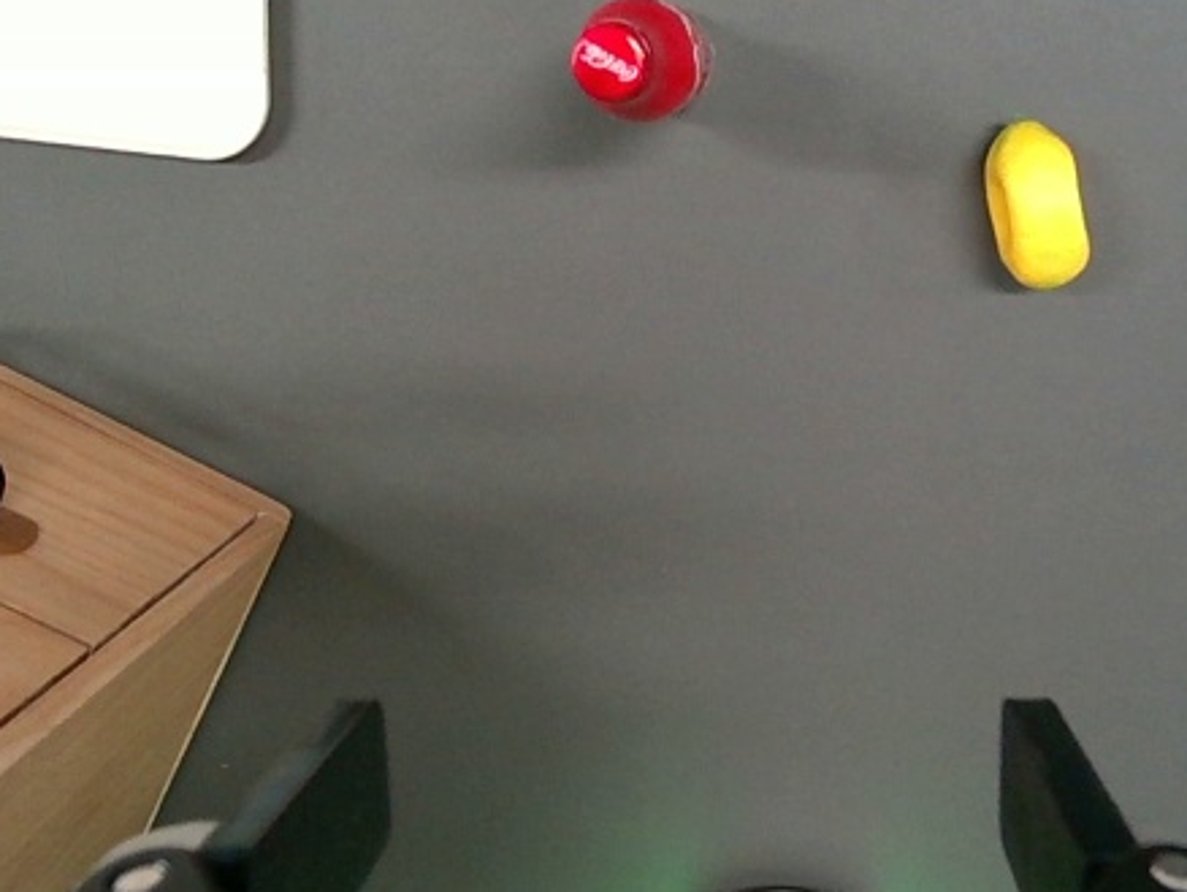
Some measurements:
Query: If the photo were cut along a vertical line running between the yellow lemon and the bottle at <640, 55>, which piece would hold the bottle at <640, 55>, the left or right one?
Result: left
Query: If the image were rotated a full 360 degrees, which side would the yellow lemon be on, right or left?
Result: right
